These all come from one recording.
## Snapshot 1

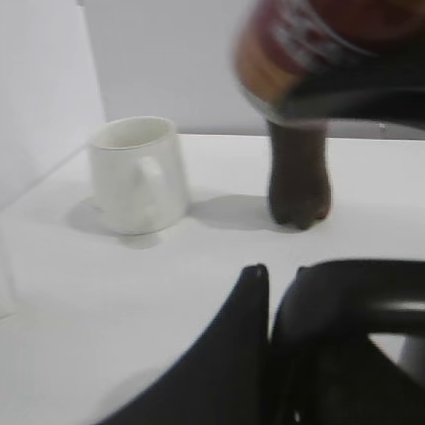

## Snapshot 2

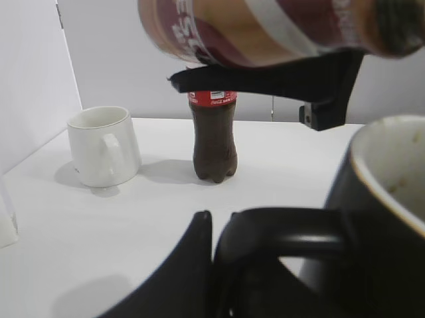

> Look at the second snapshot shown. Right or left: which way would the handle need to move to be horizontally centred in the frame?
Right.
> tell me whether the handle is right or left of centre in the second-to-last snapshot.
Right.
